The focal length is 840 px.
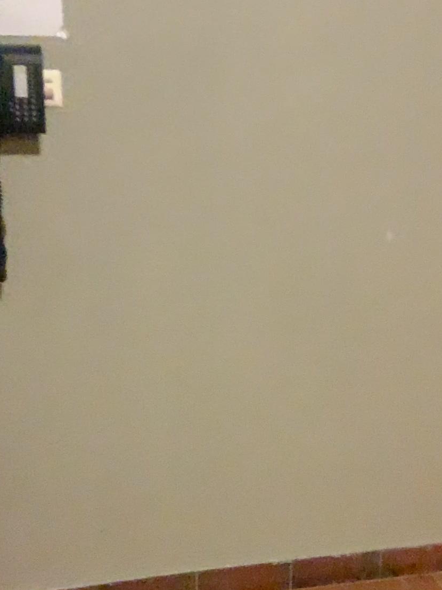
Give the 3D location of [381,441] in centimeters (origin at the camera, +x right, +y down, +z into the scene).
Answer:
(49, 45, 259)

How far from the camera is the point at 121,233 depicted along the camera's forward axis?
2.26m

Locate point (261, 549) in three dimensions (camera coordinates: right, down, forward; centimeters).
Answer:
(12, 78, 257)

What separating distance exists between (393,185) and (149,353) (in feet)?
2.76

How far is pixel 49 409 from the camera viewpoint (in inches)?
90.7

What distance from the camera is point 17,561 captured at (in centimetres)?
237

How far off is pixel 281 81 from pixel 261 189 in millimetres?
288

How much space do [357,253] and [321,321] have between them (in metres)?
0.22

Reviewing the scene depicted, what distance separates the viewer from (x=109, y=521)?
2418 mm

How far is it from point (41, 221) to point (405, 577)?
156cm

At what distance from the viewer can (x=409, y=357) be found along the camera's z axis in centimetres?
256

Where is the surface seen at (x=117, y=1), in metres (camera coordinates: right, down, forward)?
(-0.26, -0.73, 2.15)

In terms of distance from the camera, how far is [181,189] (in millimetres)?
2280

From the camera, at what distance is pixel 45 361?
7.47ft

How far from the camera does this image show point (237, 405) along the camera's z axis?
8.02ft

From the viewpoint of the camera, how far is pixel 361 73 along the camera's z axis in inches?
92.3
